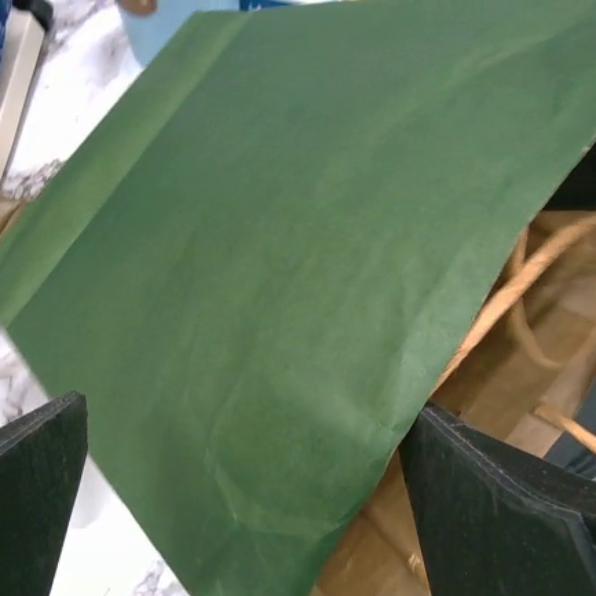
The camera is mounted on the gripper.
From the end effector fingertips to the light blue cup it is 40.3 cm.
